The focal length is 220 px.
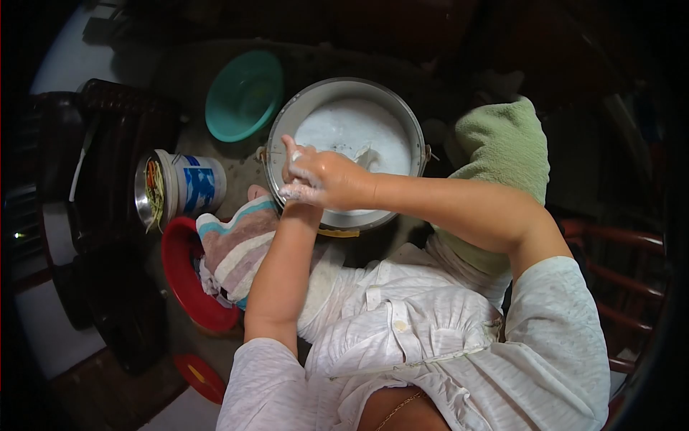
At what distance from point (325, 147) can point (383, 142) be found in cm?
14.1

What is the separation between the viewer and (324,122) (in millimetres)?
511

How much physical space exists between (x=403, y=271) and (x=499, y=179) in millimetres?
218

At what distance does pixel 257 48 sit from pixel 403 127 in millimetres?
748

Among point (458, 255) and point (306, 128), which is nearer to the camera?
point (458, 255)

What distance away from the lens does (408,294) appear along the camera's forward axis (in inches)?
11.91

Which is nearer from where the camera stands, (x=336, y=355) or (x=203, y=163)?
(x=336, y=355)

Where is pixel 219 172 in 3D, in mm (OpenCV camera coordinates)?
(-517, -189, 813)

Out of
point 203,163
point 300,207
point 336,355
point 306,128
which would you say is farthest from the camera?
point 203,163

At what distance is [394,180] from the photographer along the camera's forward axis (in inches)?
10.24

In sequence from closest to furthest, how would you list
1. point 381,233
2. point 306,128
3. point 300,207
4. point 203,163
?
point 300,207
point 306,128
point 381,233
point 203,163

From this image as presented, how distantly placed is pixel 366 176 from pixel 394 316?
0.581 ft

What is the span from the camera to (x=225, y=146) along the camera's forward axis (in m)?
0.84

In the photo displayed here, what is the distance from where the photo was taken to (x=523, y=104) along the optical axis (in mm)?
186

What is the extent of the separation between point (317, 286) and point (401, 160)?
33.1 centimetres

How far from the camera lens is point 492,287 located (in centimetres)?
30.1

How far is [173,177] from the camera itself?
553 millimetres

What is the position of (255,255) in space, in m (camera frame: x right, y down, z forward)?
(-0.153, 0.067, 0.361)

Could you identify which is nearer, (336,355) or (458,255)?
(336,355)

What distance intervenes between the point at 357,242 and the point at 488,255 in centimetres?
45.0

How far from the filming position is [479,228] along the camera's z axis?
0.21 meters

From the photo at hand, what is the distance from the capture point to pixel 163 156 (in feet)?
1.79

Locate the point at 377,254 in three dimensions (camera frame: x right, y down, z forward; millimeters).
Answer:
(120, 127, 745)
